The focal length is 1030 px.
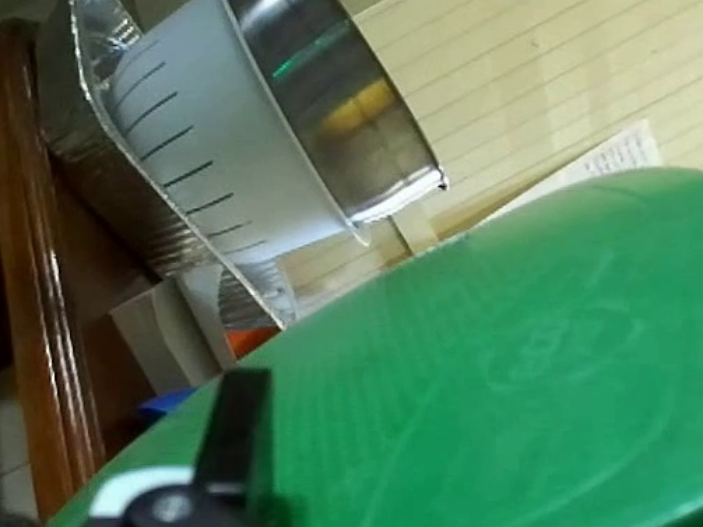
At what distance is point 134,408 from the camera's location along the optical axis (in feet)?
2.073

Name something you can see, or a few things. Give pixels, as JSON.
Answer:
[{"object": "lid", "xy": [542, 369]}]

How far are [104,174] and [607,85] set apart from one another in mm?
1888

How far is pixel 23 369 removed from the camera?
59.8cm

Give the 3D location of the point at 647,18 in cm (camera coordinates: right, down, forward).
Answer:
(65.7, -54.2, 228.8)

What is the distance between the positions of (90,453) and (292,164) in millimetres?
271

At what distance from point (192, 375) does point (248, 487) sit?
56.8 centimetres

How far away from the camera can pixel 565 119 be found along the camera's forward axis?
96.85 inches

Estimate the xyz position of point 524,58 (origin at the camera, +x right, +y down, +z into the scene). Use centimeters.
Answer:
(38.2, -45.2, 227.2)

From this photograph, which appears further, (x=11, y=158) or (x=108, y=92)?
(x=108, y=92)

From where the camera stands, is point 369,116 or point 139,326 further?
point 369,116

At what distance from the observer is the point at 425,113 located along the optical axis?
7.542ft

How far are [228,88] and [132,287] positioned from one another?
15.9 centimetres

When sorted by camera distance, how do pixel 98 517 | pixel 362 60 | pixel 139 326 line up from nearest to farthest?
1. pixel 98 517
2. pixel 139 326
3. pixel 362 60

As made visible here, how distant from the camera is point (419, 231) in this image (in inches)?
102.80

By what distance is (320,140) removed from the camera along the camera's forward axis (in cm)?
76.0

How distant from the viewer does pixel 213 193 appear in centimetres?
76.2

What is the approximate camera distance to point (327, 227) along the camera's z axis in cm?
80.0
